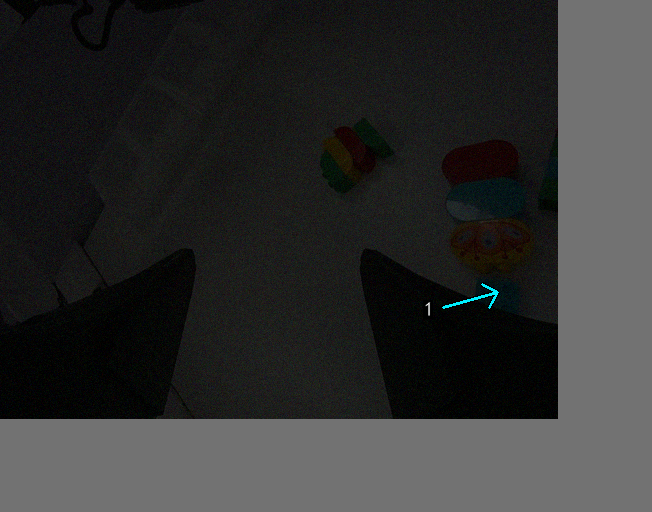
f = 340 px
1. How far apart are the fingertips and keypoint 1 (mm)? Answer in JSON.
{"estimate_mm": 238}
